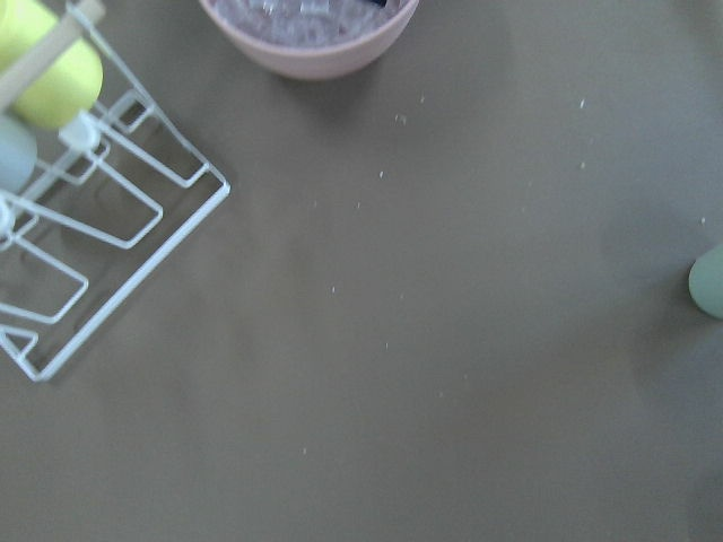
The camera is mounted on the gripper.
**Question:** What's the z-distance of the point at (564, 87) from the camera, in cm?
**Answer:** 44.5 cm

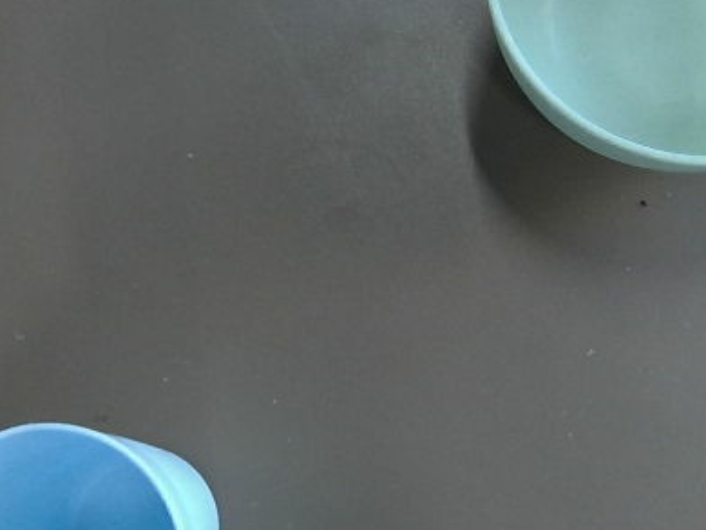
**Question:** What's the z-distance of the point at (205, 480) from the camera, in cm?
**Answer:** 29.9 cm

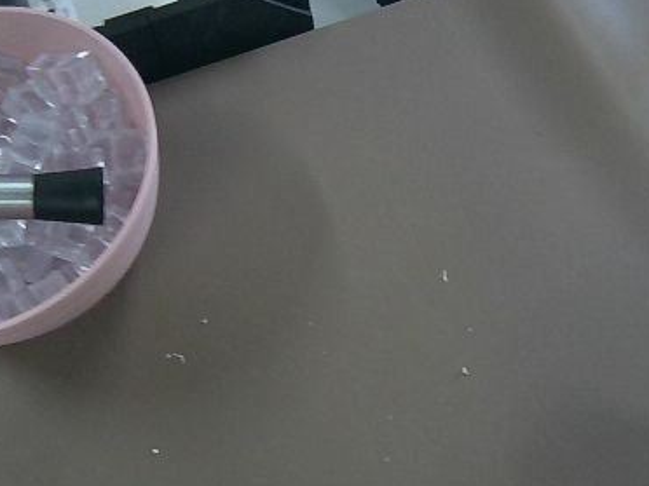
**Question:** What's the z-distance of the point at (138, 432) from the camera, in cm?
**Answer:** 46.1 cm

